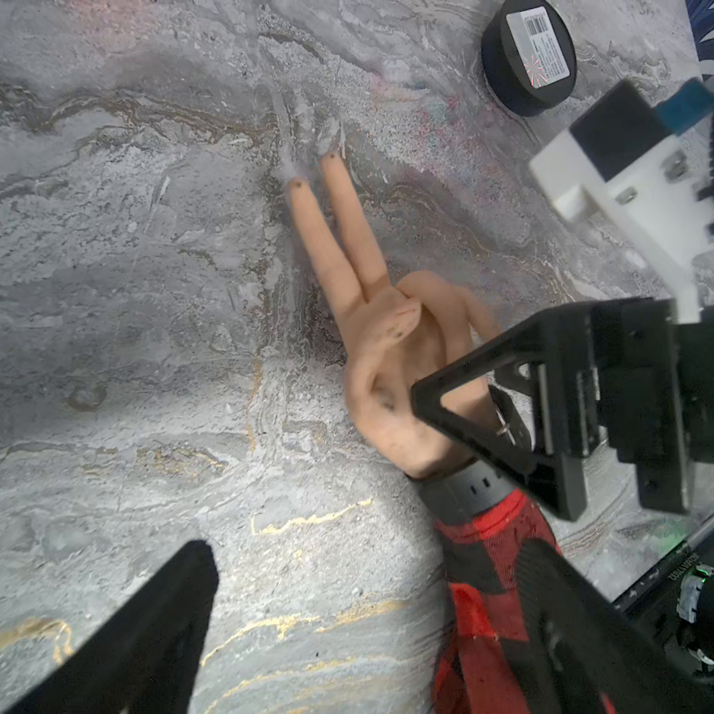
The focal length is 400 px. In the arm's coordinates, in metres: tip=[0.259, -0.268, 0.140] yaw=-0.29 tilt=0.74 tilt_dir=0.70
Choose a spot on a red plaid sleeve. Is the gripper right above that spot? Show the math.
Red plaid sleeve: pixel (485, 678)
Where the gripper would land: (258, 472)
Gap right in the image ≈ 0.117 m
Gap up in the image ≈ -0.104 m
Image right, in the arm's axes = (cos(yaw), sin(yaw)) = (cos(-0.29), sin(-0.29)) = (0.958, -0.286)
Image up, in the arm's axes = (-sin(yaw), cos(yaw)) = (0.286, 0.958)
Move = gap right × image right + gap up × image up = 0.117 × (0.958, -0.286) + (-0.104) × (0.286, 0.958) = (0.082, -0.133) m
Target = tip + move = (0.259, -0.268) + (0.082, -0.133) = (0.341, -0.401) m
Distance to move = √(0.082² + (-0.133)²) = 0.156 m
Lined up (within 0.02 m)? 0.156 ≥ 0.02, so no
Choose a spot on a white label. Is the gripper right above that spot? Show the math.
White label: pixel (537, 60)
Where the gripper would land: (258, 472)
Gap right in the image ≈ 0.193 m
Gap up in the image ≈ 0.270 m
Image right, in the arm's axes = (cos(yaw), sin(yaw)) = (cos(-0.29), sin(-0.29)) = (0.958, -0.286)
Image up, in the arm's axes = (-sin(yaw), cos(yaw)) = (0.286, 0.958)
Move = gap right × image right + gap up × image up = 0.193 × (0.958, -0.286) + 0.270 × (0.286, 0.958) = (0.262, 0.203) m
Target = tip + move = (0.259, -0.268) + (0.262, 0.203) = (0.521, -0.065) m
Distance to move = √(0.262² + 0.203²) = 0.331 m
Lined up (within 0.02 m)? 0.331 ≥ 0.02, so no
